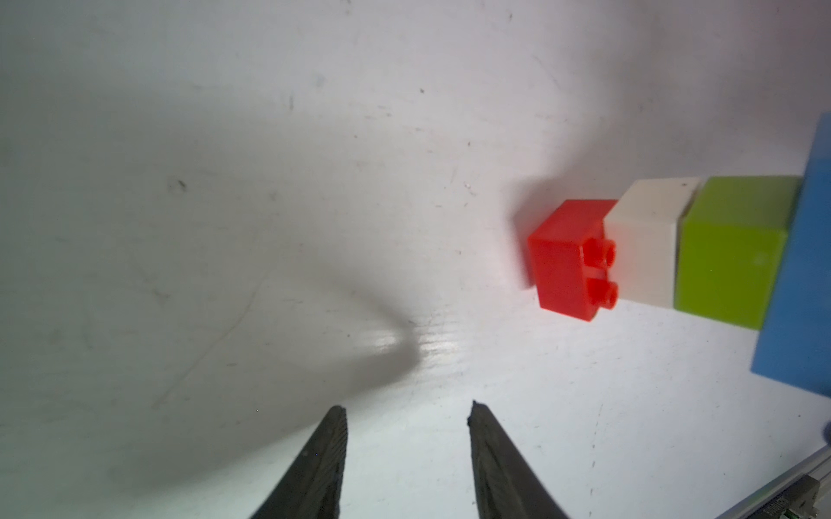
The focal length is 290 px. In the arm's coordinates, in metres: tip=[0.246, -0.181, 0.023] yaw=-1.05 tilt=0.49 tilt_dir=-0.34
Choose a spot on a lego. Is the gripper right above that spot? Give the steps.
Lego: pixel (738, 252)
Spot straight below the gripper: (397, 393)
Offset right in the image ≈ 0.071 m
Offset up in the image ≈ 0.054 m
Image right, in the arm's axes = (cos(yaw), sin(yaw)) = (cos(-1.05), sin(-1.05)) = (0.498, -0.867)
Image up, in the arm's axes = (-sin(yaw), cos(yaw)) = (0.867, 0.498)
Move = offset right · image right + offset up · image up = 0.071 · (0.498, -0.867) + 0.054 · (0.867, 0.498) = (0.082, -0.035) m
Goal = tip + move = (0.246, -0.181) + (0.082, -0.035) = (0.328, -0.216) m
Length of the move = √(0.082² + (-0.035)²) = 0.089 m
Lined up (within 0.02 m)? 0.089 ≥ 0.02, so no
